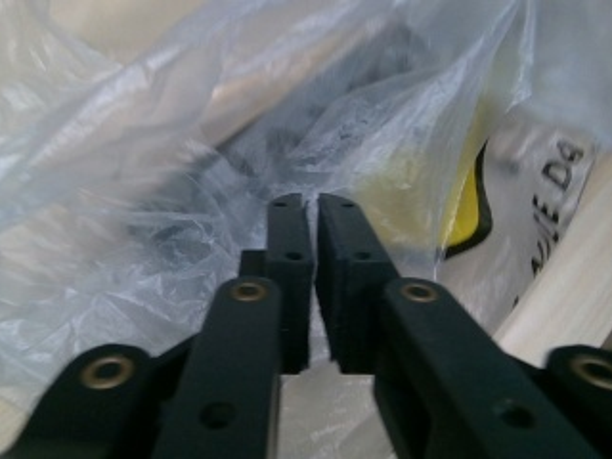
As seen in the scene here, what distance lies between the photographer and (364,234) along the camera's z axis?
0.304 feet

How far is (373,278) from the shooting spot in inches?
3.25

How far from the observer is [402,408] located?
0.07 metres

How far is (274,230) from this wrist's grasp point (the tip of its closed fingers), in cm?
2.0

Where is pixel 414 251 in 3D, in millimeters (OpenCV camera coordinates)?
(45, 9, 178)

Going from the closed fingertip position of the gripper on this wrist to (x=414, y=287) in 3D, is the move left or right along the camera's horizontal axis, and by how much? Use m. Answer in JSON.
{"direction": "right", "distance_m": 0.017}

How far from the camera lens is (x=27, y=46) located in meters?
0.20

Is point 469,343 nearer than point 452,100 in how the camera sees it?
Yes

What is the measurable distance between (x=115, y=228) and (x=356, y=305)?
0.454 feet

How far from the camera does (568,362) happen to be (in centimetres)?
6.3

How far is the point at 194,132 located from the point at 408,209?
0.10 m

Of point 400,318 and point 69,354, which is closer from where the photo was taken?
point 400,318

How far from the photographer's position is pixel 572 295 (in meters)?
0.20

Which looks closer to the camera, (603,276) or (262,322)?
(262,322)

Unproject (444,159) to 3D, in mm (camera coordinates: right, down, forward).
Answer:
(58, -29, 177)

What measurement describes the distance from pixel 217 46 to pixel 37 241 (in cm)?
12.1

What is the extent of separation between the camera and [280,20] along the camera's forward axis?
194 millimetres

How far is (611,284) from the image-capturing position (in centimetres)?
21.0

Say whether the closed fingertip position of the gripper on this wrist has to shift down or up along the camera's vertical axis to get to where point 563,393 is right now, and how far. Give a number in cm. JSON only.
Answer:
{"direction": "down", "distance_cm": 2.1}

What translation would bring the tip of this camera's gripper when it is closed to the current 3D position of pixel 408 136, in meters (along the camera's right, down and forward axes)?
(0.039, -0.040, 0.062)

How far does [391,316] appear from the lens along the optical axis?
0.237 ft

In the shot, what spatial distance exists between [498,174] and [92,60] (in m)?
0.21

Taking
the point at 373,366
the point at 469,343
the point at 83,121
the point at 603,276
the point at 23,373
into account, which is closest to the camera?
the point at 469,343

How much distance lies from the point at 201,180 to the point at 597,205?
20.5 cm

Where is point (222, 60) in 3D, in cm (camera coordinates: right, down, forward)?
(-3.9, -8.0, 19.4)

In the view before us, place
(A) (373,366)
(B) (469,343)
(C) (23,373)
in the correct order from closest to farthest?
(B) (469,343) < (A) (373,366) < (C) (23,373)

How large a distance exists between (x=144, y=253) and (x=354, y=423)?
0.12m
